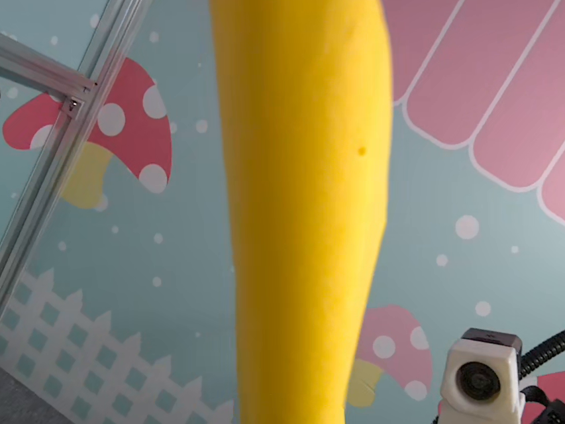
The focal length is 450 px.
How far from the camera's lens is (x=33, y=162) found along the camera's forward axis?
2.298 ft

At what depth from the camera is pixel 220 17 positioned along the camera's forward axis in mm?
65

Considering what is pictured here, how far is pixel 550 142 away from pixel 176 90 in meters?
0.53

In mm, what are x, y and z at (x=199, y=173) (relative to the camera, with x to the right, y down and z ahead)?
(-126, -51, 691)

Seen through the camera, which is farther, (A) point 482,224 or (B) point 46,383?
(B) point 46,383

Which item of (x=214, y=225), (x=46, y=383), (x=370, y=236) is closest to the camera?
(x=370, y=236)

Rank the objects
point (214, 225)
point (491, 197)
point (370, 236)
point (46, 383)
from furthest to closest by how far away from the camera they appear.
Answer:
point (46, 383) > point (214, 225) > point (491, 197) > point (370, 236)

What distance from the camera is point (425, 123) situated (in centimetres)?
62.6

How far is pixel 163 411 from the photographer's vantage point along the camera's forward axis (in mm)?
694

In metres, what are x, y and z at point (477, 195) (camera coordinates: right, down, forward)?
(0.267, -0.019, 0.612)

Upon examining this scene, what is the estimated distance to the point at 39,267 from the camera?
740 millimetres

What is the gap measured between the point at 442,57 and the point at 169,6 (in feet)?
1.32

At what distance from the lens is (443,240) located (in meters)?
0.62

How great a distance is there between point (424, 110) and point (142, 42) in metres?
0.43

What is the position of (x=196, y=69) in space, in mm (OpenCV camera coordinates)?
(-128, -194, 694)

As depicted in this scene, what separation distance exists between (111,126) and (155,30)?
0.15 meters

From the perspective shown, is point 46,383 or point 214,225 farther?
point 46,383

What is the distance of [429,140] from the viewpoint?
24.59 inches

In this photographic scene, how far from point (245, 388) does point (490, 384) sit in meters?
0.20

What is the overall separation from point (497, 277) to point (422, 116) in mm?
231

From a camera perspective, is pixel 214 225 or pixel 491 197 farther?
pixel 214 225

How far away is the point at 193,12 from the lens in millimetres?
697

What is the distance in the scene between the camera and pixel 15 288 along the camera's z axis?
0.75 m
